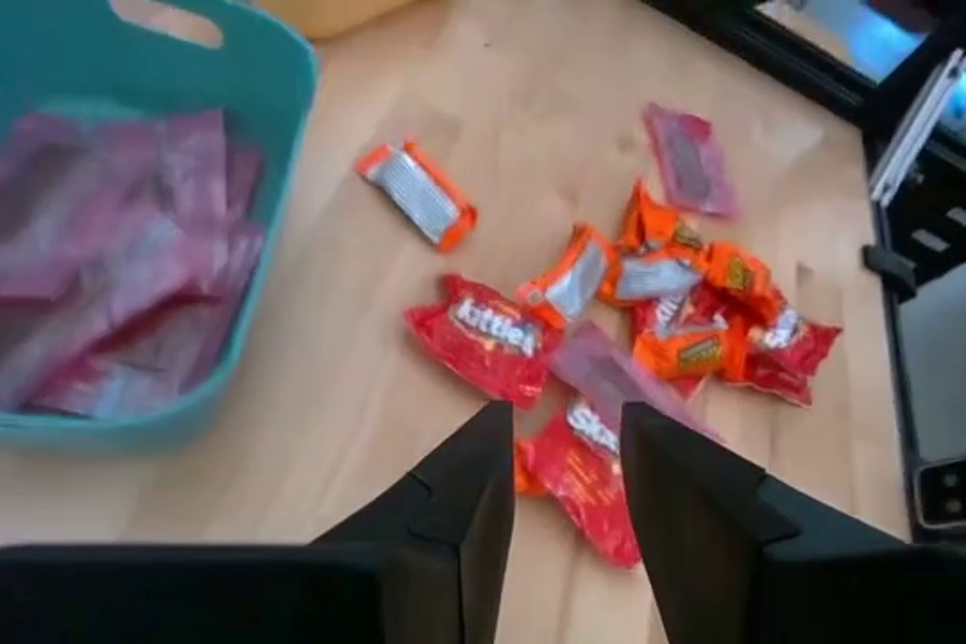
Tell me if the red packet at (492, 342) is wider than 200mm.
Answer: Nope
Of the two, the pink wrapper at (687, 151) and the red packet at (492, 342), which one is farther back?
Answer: pink wrapper
